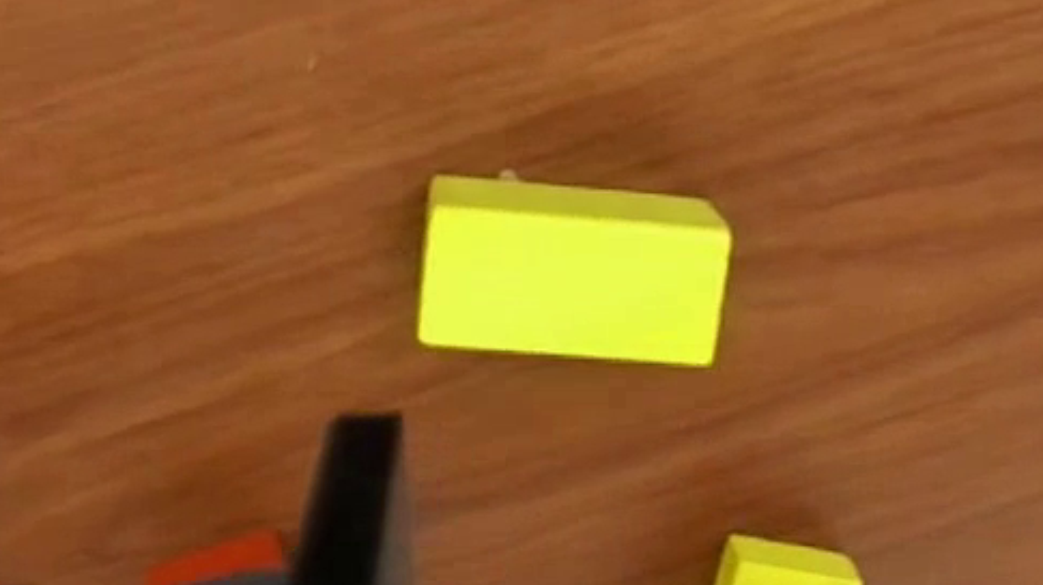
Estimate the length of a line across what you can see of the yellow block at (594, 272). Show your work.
Actual size ~ 5.6 cm
Edges: (424, 259), (723, 282)
Size in the image = sqrt((723 - 424)**2 + (282 - 259)**2) = 300 px
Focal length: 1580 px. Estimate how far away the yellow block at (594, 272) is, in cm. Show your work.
Depth = focal length * actual size / size in the image = 1580 * 5.6 / 300 = 29.5 cm
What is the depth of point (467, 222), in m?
0.292
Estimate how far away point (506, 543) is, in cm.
36.5
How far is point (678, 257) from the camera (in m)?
0.294
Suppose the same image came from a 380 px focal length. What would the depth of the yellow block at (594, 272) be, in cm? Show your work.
Depth = focal length * actual size / size in the image = 380 * 5.6 / 300 = 7.1 cm
